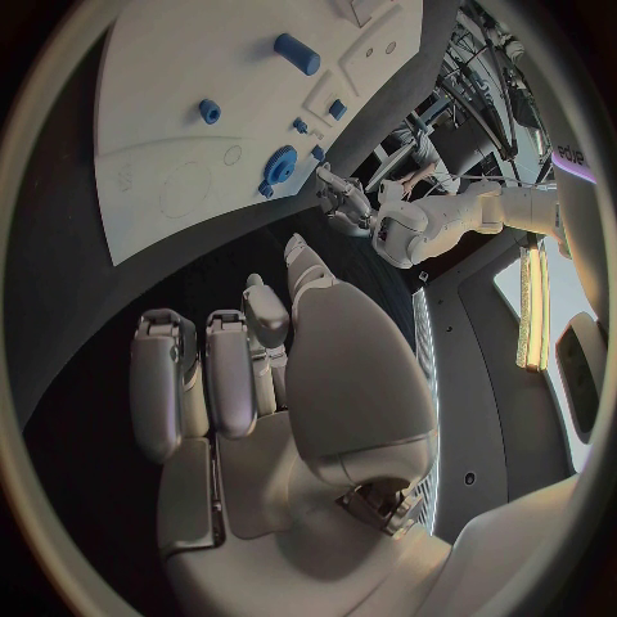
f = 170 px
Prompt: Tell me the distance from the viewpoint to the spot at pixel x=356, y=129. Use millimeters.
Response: 317 millimetres

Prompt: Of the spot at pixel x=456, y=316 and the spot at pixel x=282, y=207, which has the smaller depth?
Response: the spot at pixel x=282, y=207

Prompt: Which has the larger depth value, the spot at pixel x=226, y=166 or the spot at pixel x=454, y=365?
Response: the spot at pixel x=454, y=365

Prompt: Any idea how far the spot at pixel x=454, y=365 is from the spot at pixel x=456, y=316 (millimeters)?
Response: 571 millimetres

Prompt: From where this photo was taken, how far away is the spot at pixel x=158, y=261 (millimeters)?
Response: 186 millimetres

